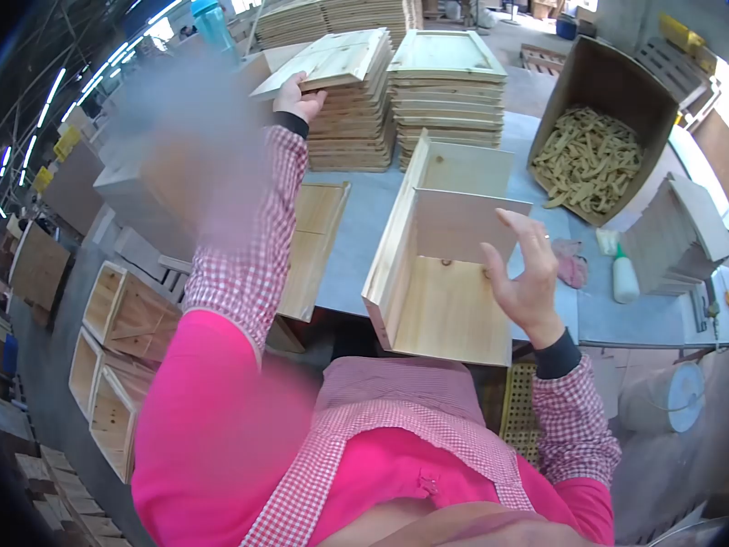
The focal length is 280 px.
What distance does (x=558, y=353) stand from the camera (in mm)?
261

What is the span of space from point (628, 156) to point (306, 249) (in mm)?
828

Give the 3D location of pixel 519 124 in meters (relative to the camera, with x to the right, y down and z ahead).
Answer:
(0.510, -0.493, 0.731)

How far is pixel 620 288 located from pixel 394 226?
1.730 ft

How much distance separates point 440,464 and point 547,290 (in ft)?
0.681

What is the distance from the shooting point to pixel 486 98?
1.455 ft

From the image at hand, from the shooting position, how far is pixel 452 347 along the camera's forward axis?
0.469 meters

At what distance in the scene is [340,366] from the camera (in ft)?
2.191

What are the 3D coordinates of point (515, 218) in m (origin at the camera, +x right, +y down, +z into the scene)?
(0.163, -0.058, 0.267)

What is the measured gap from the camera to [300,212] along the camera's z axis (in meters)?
0.660

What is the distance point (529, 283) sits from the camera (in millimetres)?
253

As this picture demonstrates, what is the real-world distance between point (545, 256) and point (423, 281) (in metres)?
0.298

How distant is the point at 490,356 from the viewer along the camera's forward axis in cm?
45.0

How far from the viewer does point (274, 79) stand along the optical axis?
420 millimetres

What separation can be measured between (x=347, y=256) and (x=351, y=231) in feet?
0.222

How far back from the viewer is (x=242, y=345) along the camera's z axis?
0.212 meters

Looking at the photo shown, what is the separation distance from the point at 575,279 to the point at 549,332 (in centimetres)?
31.4

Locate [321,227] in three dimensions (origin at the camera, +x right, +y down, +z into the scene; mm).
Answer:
(-100, -105, 645)
